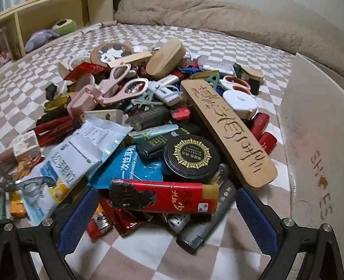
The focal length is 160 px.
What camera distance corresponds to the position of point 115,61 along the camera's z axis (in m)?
0.27

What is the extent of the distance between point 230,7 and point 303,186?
106.0 cm

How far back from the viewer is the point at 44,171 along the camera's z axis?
126mm

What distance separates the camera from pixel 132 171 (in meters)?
0.13

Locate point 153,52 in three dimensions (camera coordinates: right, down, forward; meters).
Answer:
(-0.039, -0.188, 0.313)

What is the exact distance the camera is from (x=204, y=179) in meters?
0.12

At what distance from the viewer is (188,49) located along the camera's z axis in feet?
1.51

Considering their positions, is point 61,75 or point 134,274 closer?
point 134,274

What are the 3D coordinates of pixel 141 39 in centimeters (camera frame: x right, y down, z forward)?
(-11.9, -39.2, 54.8)

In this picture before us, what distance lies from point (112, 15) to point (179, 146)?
119.6cm

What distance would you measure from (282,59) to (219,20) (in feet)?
1.41

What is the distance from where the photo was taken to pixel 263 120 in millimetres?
208

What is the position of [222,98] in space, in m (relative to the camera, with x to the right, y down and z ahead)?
(0.066, -0.054, 0.201)

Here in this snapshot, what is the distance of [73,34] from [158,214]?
0.99m

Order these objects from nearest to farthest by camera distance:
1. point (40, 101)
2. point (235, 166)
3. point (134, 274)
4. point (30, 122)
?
1. point (134, 274)
2. point (235, 166)
3. point (30, 122)
4. point (40, 101)

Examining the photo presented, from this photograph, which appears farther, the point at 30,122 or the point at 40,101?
the point at 40,101

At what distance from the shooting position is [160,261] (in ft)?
0.32

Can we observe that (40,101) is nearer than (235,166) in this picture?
No

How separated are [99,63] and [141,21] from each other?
2.625 feet

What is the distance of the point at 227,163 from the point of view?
0.505 ft

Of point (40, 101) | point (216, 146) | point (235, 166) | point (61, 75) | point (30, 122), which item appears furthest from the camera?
point (61, 75)

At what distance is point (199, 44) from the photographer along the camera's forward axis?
0.51 meters

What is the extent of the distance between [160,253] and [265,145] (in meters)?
0.16
